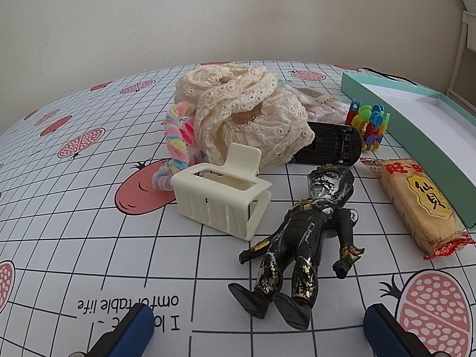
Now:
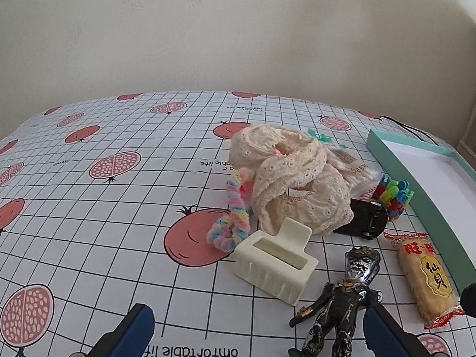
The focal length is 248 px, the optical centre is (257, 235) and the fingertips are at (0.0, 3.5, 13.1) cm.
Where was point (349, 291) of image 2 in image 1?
[309, 209]
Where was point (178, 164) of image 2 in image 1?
[139, 128]
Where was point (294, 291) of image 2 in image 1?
[239, 216]
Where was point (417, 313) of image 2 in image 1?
[413, 245]
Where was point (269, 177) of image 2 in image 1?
[207, 104]
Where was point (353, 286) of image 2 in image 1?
[314, 202]
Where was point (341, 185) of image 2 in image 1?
[294, 103]
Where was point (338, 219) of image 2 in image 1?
[294, 138]
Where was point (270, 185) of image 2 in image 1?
[210, 112]
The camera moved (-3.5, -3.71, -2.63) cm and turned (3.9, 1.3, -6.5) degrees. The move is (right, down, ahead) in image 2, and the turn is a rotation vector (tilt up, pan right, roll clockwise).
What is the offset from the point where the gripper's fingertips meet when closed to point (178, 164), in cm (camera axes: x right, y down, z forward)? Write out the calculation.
In image 1: (139, 128)
Lens distortion: too large to triangulate
Estimated depth ≈ 27.8 cm
Right of the camera ≈ -9.4 cm
Down from the camera ≈ -8.5 cm
Offset = (right, down, depth) - fingertips = (-9.4, -8.5, 27.8) - (0.0, 3.5, 13.1) = (-9.4, -12.0, 14.7) cm
Between the fingers? no
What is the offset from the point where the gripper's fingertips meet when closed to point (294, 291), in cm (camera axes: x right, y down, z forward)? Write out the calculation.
In image 1: (239, 216)
Lens distortion: small
Corrected for the turn = (239, 216) rotated by (-3.9, -1.3, 6.5) degrees = (235, 231)
Parallax in y = 231 - 291 = -60 px
Pixels from centre = 231 - 235 = -4 px
Depth = (focal length · move down - pixels from centre · move ahead) / parallax = (248 · (-3.71) - (-4) · (-2.63)) / (-60) = (-920.08 - 10.52) / (-60) = -930.6 / (-60) = 15.5 cm
Right of the camera = (x - centre x) · depth / focal length = (294 - 257) · 15.5 / 248 = 2.3 cm
Down from the camera = (y - centre y) · depth / focal length = (291 - 235) · 15.5 / 248 = 3.5 cm
Offset = (right, down, depth) - fingertips = (2.3, 3.5, 15.5) - (0.0, 3.5, 13.1) = (2.3, 0.0, 2.4) cm
Between the fingers? no
